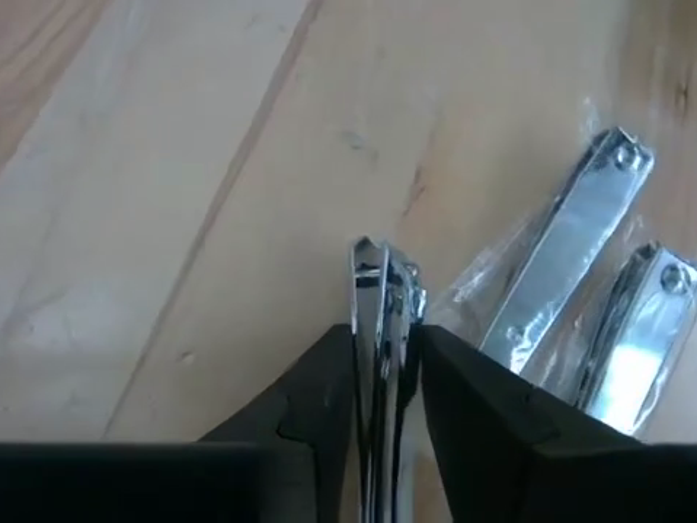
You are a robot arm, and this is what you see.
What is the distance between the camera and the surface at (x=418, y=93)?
approx. 9.3 cm
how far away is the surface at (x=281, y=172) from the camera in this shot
approx. 8.5 cm
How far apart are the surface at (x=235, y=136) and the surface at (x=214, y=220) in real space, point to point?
approx. 1.6 cm
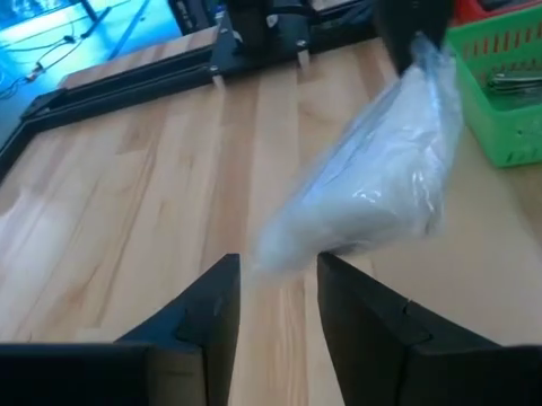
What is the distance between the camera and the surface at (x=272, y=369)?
approx. 21.1 cm
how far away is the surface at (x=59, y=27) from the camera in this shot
approx. 414.2 cm
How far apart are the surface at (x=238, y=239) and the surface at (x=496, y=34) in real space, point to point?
approx. 24.9 cm
